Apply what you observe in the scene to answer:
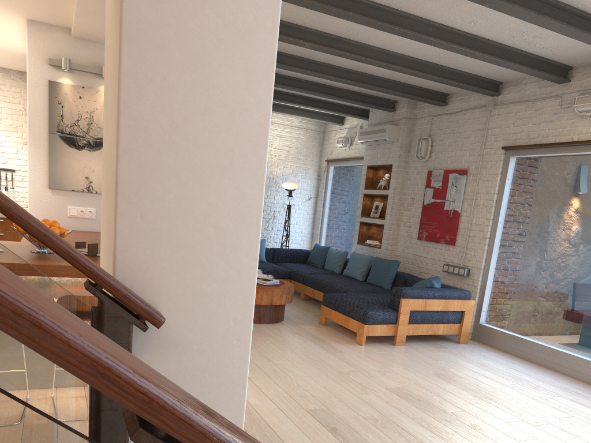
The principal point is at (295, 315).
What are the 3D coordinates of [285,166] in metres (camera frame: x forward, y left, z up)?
(9.49, 0.19, 2.80)

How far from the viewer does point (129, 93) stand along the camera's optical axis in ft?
4.49

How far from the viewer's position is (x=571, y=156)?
5.16 metres

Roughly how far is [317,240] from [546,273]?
5137 millimetres

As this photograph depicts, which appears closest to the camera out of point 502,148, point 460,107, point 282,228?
point 502,148

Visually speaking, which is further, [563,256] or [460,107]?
[460,107]

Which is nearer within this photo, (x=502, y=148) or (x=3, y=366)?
(x=3, y=366)

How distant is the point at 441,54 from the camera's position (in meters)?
5.09

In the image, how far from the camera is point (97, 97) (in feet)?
16.3

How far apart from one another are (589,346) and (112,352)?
17.8 feet

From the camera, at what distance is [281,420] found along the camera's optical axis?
3.34 metres

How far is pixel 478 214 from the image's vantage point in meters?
6.16

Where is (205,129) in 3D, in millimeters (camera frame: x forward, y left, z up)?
(1473, 264, 544)

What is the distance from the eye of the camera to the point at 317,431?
323cm

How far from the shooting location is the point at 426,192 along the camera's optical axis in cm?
696

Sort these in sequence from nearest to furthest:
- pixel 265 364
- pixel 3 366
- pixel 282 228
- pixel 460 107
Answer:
pixel 3 366 < pixel 265 364 < pixel 460 107 < pixel 282 228

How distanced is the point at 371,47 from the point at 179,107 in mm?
4312

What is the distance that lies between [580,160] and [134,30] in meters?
5.05

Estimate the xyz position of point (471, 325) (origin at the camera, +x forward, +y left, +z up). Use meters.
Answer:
(6.26, -2.19, -0.12)

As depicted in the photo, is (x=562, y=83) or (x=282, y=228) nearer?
(x=562, y=83)

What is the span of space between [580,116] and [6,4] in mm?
5375

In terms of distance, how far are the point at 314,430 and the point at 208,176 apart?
84.0 inches

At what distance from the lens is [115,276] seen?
4.80 ft
